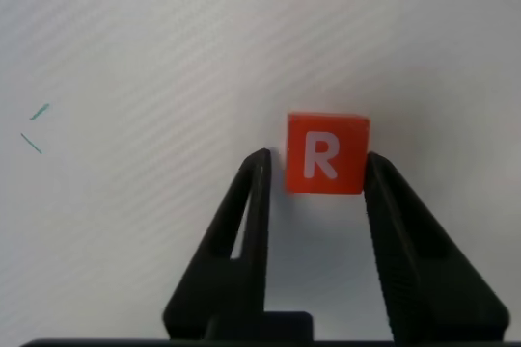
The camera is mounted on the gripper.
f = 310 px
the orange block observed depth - 11.3 cm
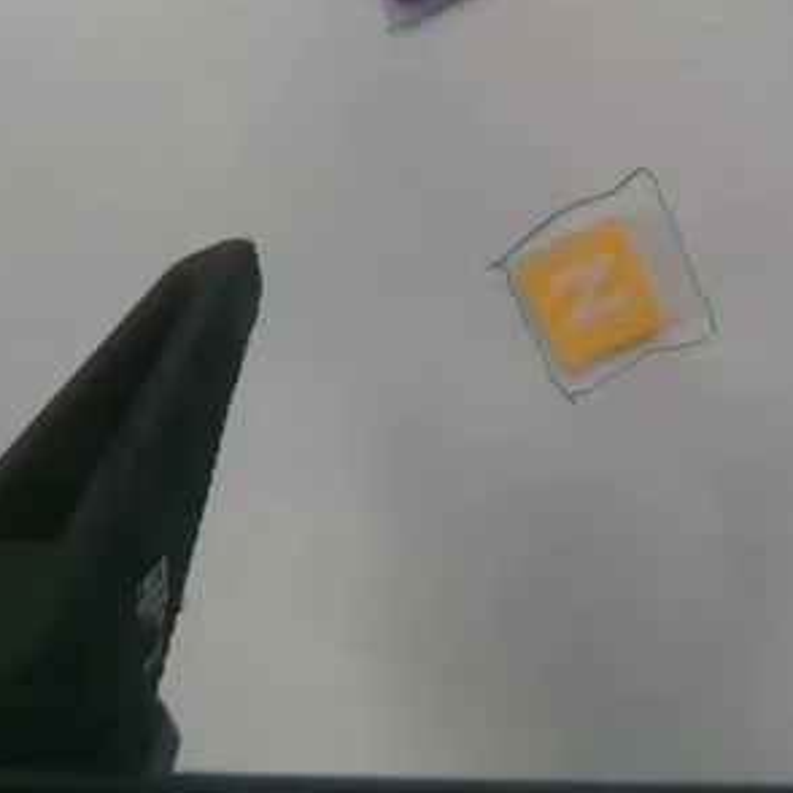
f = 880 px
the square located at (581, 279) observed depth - 23.2 cm
